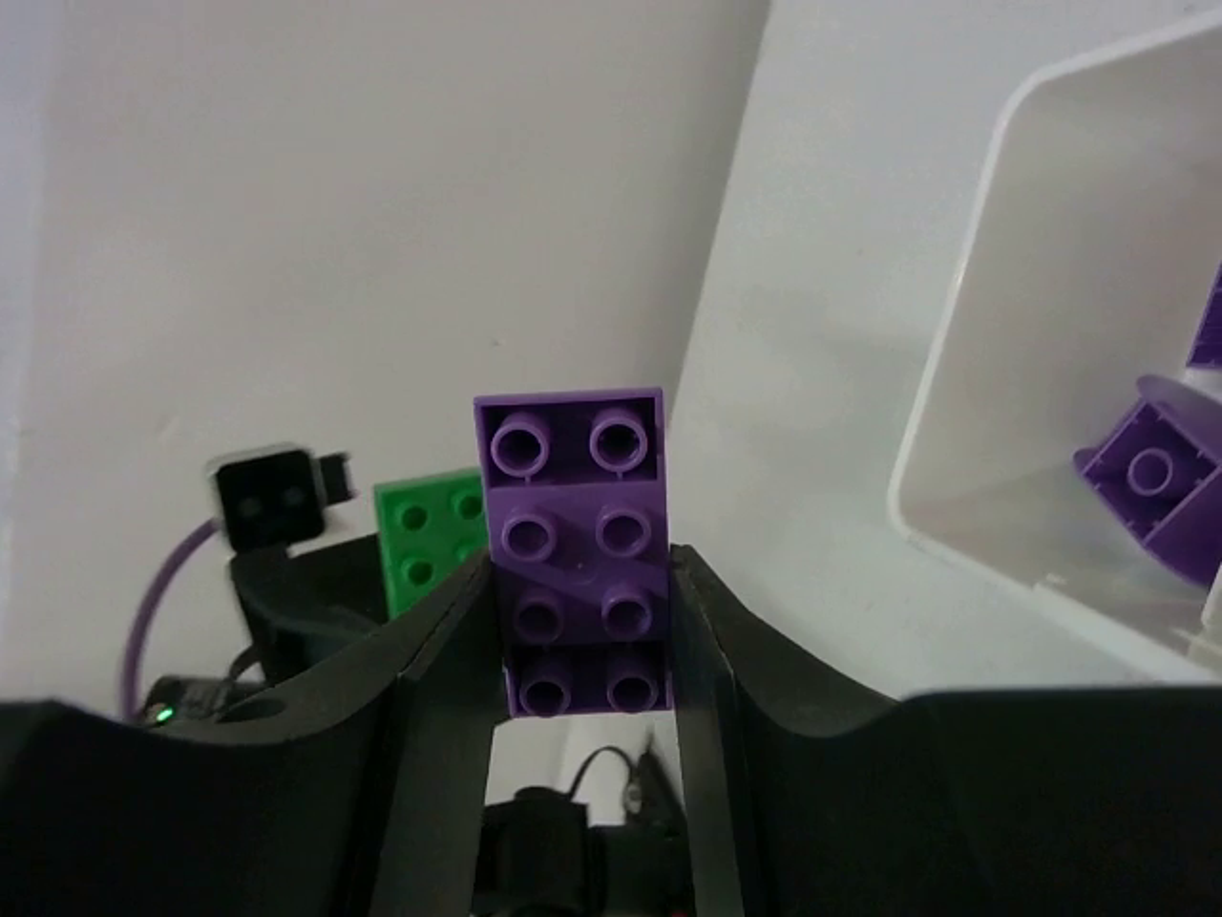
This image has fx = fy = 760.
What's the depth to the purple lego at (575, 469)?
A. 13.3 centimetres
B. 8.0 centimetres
A.
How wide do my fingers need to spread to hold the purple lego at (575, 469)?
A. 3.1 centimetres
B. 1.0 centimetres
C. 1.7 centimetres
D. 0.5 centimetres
A.
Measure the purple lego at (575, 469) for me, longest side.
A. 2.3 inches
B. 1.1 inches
A.
